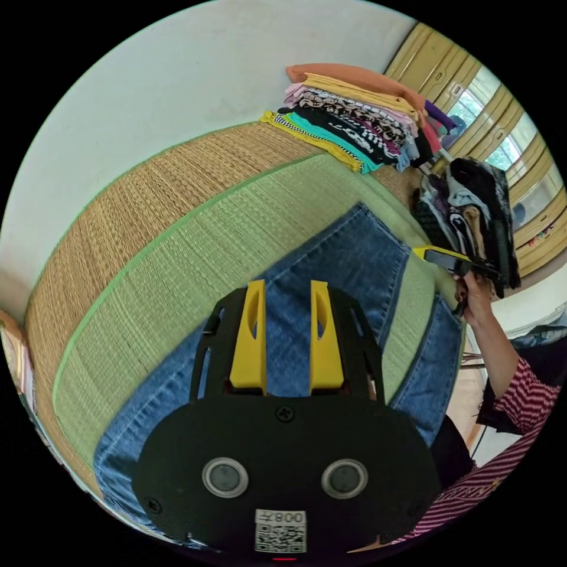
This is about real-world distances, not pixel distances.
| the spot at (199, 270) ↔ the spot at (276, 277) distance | 114 mm |
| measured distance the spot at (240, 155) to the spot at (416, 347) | 564 mm |
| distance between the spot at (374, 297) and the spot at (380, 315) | 33 mm |
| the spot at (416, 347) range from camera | 261 mm |
